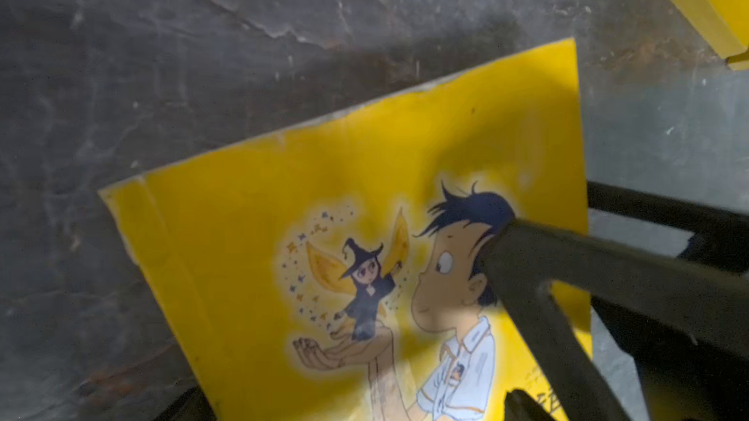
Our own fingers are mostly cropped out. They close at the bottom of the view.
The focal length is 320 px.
Please tell me if, in the camera image, the end effector must shift up or down to be aimed at the yellow cartoon book.
a. down b. up
b
Should the TCP slide left or right to align with the yellow cartoon book?
a. left b. right
a
How far is the yellow cartoon book beyond where the jaws currently end, along the gripper axis? Answer in cm.
1.6 centimetres
